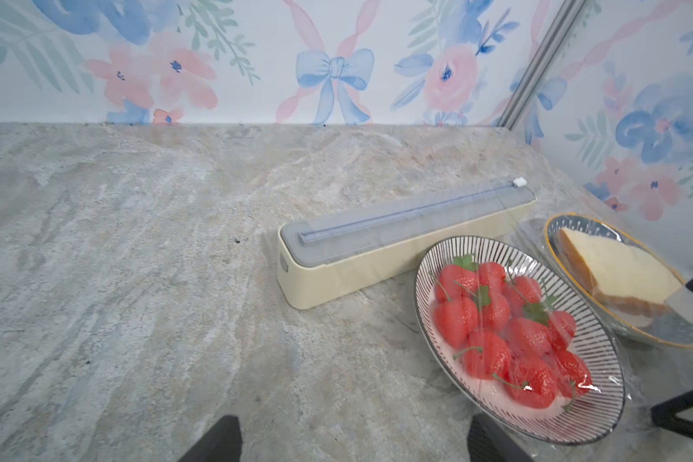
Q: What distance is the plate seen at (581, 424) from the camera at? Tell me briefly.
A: I'd say 233 mm.
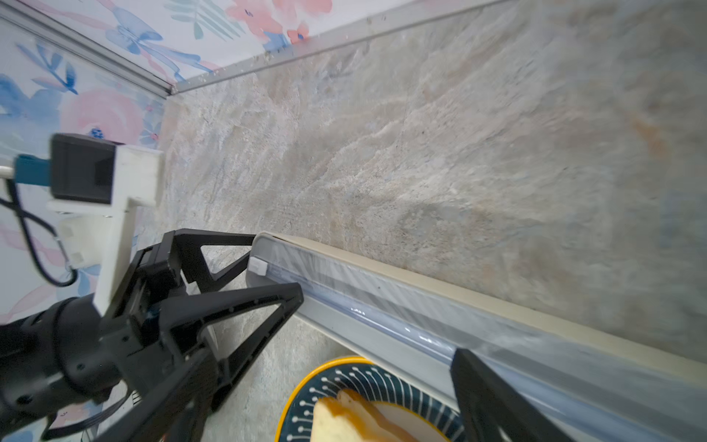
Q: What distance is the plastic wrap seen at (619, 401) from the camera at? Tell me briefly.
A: I'd say 94 mm.
